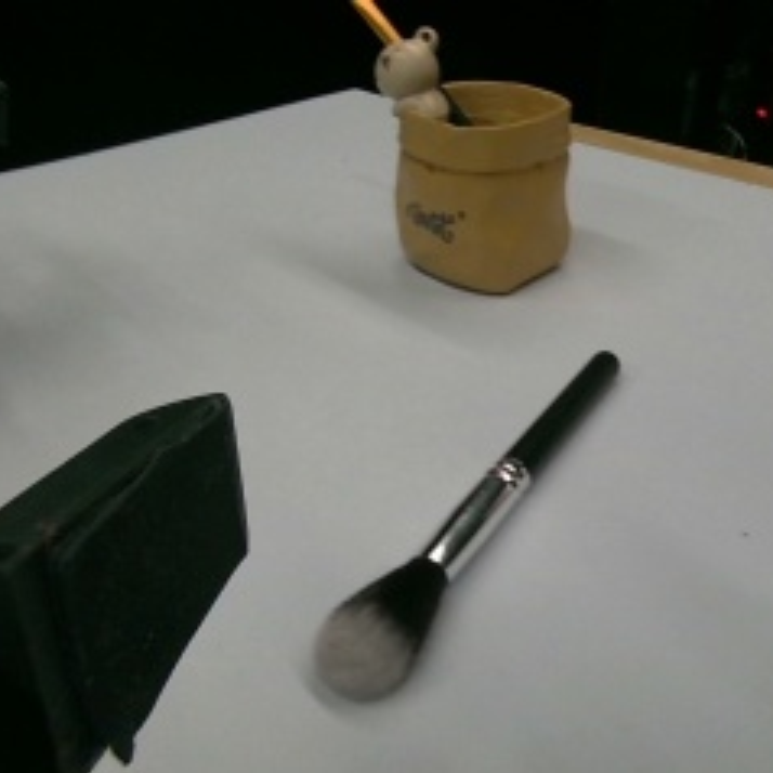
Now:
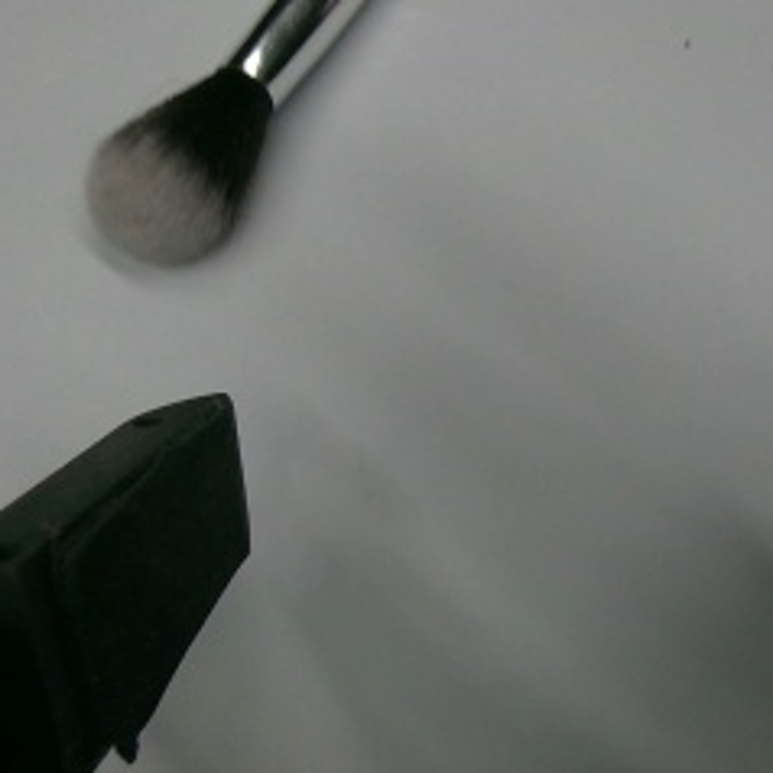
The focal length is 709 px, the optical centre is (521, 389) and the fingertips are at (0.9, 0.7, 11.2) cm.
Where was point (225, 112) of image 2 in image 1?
[417, 588]
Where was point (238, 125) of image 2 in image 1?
[425, 596]
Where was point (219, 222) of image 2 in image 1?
[404, 668]
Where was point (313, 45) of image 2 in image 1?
[477, 539]
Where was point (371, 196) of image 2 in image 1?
[515, 650]
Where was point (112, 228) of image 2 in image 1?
[330, 672]
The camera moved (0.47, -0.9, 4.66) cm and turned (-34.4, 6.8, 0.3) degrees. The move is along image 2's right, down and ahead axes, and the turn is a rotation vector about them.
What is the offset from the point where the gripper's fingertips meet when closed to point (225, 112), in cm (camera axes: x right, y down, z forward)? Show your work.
Same point in image 1: (417, 588)
Lens distortion: small
Without the rotation = (417, 588) rotated by (34.4, -6.8, -0.3) degrees = (324, 148)
Shift in x = 324 - 225 = 99 px
Pixels from centre = 324 - 521 = -197 px
Depth = (focal length · move right - pixels from centre · move ahead) / shift = (709 · 0.47 - (-197) · 4.66) / 99 = (333.23 - (-918.02)) / 99 = 1251.25 / 99 = 12.6 cm
Right of the camera = (x - centre x) · depth / focal length = (225 - 521) · 12.6 / 709 = -5.3 cm
Down from the camera = (y - centre y) · depth / focal length = (112 - 389) · 12.6 / 709 = -4.9 cm
From the fingertips = (right, down, depth) - fingertips = (-5.3, -4.9, 12.6) - (0.9, 0.7, 11.2) = (-6.2, -5.6, 1.4) cm
Between the fingers? no
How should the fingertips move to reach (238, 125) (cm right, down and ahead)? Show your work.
Same point in image 1: (425, 596)
Lens distortion: small
Without the rotation = (425, 596) rotated by (34.4, -6.8, -0.3) degrees = (334, 157)
Shift in x = 334 - 238 = 96 px
Pixels from centre = 334 - 521 = -187 px
Depth = (focal length · move right - pixels from centre · move ahead) / shift = (709 · 0.47 - (-187) · 4.66) / 96 = (333.23 - (-871.42)) / 96 = 1204.65 / 96 = 12.5 cm
Right of the camera = (x - centre x) · depth / focal length = (238 - 521) · 12.5 / 709 = -5.0 cm
Down from the camera = (y - centre y) · depth / focal length = (125 - 389) · 12.5 / 709 = -4.7 cm
From the fingertips = (right, down, depth) - fingertips = (-5.0, -4.7, 12.5) - (0.9, 0.7, 11.2) = (-5.9, -5.4, 1.3) cm
Between the fingers? no
